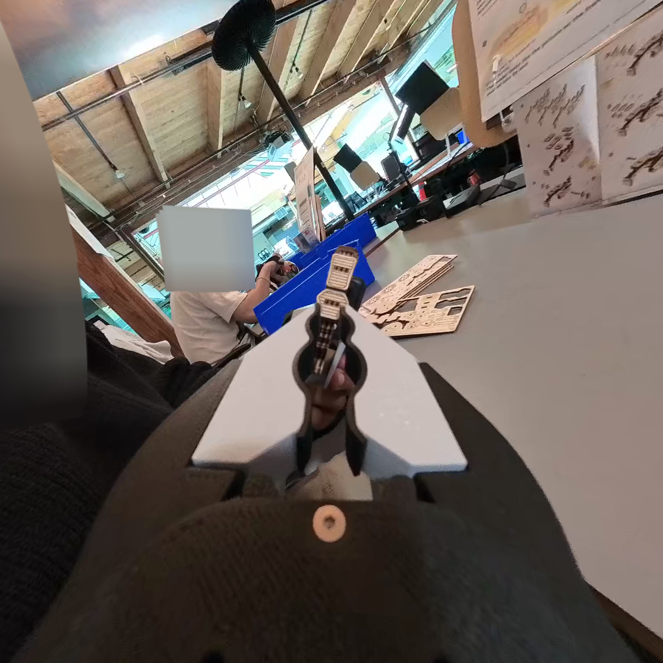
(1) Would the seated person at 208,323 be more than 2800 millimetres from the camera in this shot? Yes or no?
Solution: No
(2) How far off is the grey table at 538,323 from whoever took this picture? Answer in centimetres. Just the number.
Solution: 25.5
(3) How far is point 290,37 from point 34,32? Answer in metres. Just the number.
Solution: 3.666
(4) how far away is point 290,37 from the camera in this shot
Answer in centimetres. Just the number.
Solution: 401.1
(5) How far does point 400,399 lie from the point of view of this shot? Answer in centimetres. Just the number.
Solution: 8.0
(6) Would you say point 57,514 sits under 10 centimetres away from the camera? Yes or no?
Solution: No
